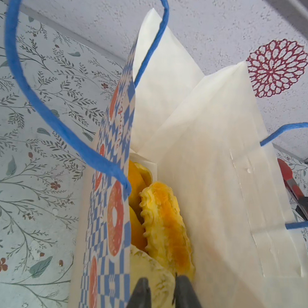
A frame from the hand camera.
<question>how far to strafe and how far to raise or lower to aim at the pale bun located at (159,294)</question>
<answer>0.4 cm left and 11.1 cm down in the gripper's own frame.</answer>
<question>How far into the scene is the pale bun located at (159,294), counting from the camera?</question>
<answer>Estimated at 20.9 cm.</answer>
